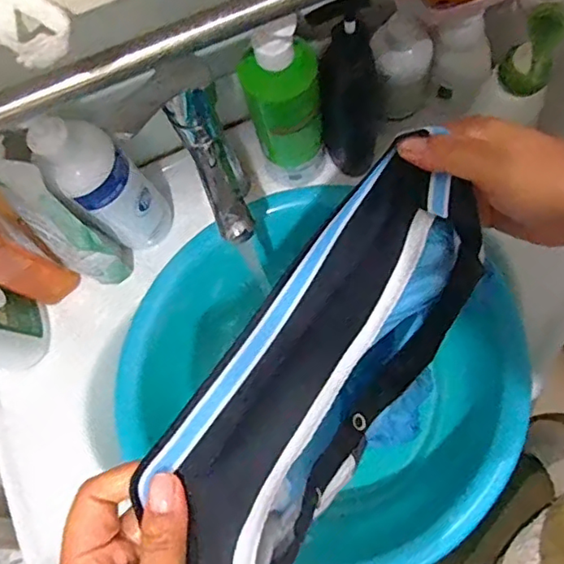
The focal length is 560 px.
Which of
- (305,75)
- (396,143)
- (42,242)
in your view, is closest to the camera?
(396,143)

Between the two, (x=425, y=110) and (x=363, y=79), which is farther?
(x=425, y=110)

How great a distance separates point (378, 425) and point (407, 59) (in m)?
0.338

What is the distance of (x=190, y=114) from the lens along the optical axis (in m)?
0.458

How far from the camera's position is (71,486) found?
581mm

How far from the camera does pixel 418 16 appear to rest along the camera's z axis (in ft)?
1.520

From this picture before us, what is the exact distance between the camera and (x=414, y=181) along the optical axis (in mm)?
316

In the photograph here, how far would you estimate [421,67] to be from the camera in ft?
1.661

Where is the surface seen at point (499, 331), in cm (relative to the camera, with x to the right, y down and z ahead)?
(18.3, 4.1, 46.7)

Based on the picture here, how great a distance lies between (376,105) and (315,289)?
11.07 inches

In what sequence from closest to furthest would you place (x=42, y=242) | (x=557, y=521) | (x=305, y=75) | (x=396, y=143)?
1. (x=396, y=143)
2. (x=557, y=521)
3. (x=305, y=75)
4. (x=42, y=242)

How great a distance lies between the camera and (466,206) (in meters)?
0.309

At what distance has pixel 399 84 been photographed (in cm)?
50.9

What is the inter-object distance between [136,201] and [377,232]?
0.920 feet

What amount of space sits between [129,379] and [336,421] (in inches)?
10.35

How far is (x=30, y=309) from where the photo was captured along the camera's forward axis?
1.858 feet

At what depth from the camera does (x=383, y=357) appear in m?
0.349

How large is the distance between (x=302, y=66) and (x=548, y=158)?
0.231 metres

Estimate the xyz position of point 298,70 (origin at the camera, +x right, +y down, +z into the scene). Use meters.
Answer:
(0.014, -0.170, 0.447)

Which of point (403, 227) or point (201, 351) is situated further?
point (201, 351)

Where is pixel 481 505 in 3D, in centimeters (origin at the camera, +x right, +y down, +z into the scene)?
(15.7, 17.6, 44.3)

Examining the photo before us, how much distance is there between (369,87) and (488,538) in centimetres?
38.5

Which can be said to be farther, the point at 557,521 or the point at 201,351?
the point at 201,351
